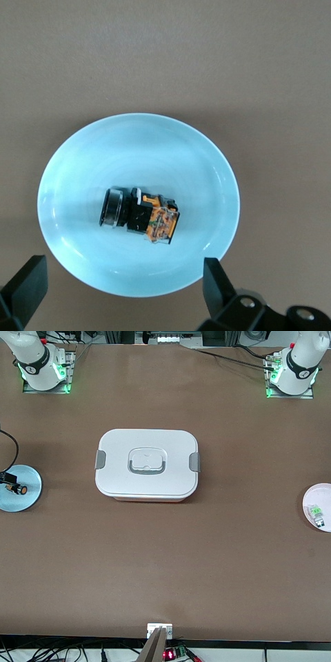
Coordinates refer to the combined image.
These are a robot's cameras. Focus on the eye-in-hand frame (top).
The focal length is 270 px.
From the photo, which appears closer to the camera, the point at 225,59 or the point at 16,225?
the point at 225,59

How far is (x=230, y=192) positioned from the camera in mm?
252

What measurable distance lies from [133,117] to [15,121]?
0.107 meters

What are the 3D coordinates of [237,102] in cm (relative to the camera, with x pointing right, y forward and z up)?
(6.3, 24.4, 5.6)

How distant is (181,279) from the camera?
274 mm

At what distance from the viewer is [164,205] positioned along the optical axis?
0.243 metres

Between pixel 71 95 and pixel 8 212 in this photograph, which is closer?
pixel 71 95

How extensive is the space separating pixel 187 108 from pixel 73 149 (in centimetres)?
10.7

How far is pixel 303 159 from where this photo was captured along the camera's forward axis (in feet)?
0.868

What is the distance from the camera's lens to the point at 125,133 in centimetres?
23.7

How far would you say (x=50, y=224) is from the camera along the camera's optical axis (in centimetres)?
24.6

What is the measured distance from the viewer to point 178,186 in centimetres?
25.9

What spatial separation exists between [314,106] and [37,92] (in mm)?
247

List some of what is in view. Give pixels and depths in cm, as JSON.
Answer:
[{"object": "light blue plate", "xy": [81, 179], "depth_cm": 24.7}, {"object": "orange switch", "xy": [142, 215], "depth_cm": 23.2}]

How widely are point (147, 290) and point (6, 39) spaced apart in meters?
0.268

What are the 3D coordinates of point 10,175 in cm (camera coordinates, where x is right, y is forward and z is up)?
(-14.8, 24.3, -1.0)

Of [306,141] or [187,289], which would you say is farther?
[187,289]

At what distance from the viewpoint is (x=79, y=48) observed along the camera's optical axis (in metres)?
0.219
